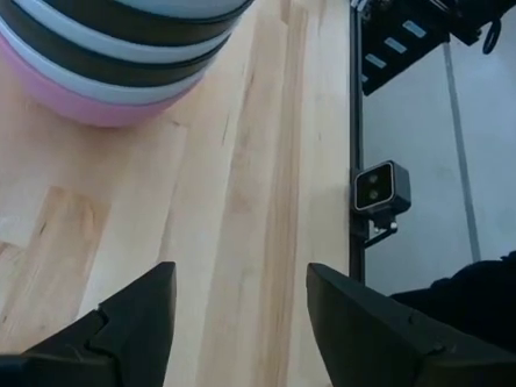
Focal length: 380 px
how far to strafe and how far to raise or lower to aim at the white bowl at <136, 52>
(in centimeters) -> left: 4.6 centimetres, up: 6.7 centimetres
Is the pink bowl at <97, 114> at a distance of less than 30 centimetres from the tips of the gripper fingers? -> yes
How far is the white bowl at <136, 52> in front of your fingers, counting only the gripper's forward direction? (in centimeters) -> 10.5 centimetres
